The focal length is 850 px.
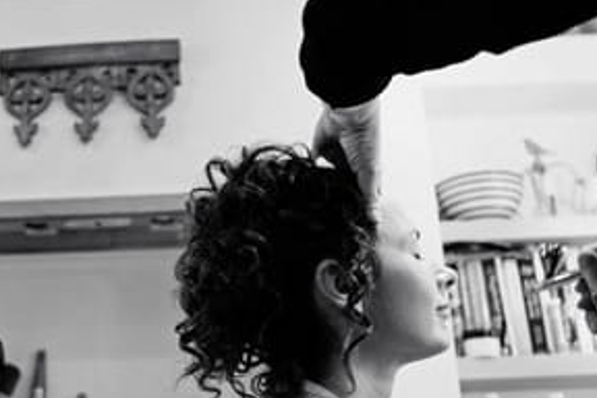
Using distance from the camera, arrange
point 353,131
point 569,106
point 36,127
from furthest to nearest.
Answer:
point 569,106
point 36,127
point 353,131

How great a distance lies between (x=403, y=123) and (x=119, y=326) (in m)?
1.17

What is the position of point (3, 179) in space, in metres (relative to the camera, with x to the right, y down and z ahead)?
(-0.93, -0.06, 2.59)

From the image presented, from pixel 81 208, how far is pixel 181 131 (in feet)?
1.32

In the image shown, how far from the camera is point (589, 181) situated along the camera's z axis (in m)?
2.90

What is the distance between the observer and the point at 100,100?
2667 millimetres

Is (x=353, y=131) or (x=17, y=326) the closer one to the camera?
(x=353, y=131)

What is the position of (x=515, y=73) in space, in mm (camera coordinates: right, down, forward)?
(724, -425, 2960)

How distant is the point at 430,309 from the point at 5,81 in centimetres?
188

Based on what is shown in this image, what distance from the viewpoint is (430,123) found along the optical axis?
3175 mm

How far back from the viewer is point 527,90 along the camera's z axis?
3.00m

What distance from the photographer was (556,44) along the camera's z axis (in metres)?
3.02

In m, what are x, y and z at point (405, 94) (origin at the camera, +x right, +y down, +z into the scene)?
(0.34, -0.34, 2.78)

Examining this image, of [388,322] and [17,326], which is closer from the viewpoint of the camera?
[388,322]

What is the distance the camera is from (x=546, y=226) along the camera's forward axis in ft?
8.97

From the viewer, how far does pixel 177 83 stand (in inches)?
106

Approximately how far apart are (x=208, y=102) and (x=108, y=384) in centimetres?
100

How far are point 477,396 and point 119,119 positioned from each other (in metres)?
1.45

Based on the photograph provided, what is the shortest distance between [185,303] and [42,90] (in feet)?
5.46

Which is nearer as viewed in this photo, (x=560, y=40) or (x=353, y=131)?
(x=353, y=131)

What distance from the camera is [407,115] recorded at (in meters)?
2.75

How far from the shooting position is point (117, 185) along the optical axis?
2593mm

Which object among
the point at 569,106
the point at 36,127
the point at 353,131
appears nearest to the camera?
the point at 353,131
